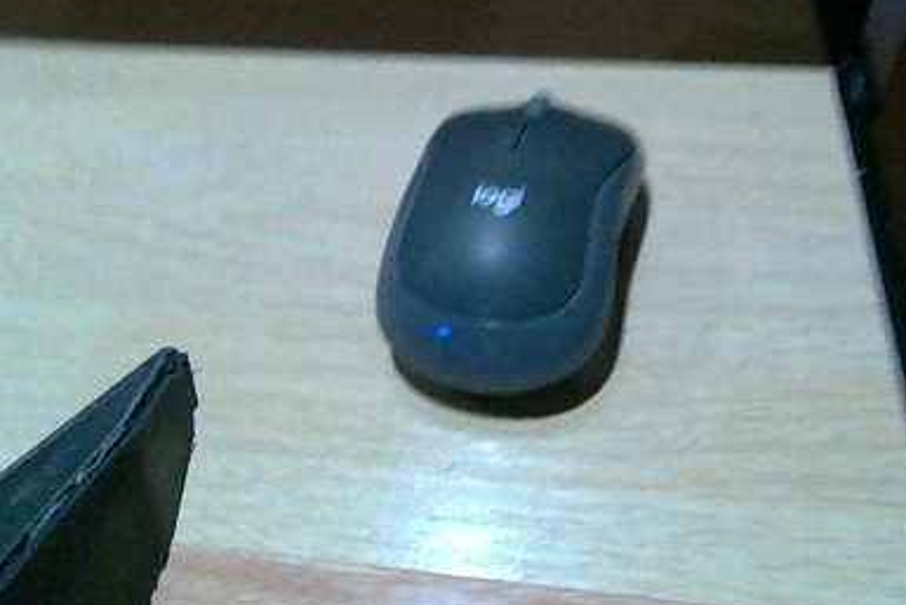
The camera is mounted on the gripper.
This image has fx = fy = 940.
From the wrist camera view, how far is the mouse located at 514,250 from the fingertips? Answer in inches. Round it. 5 in.
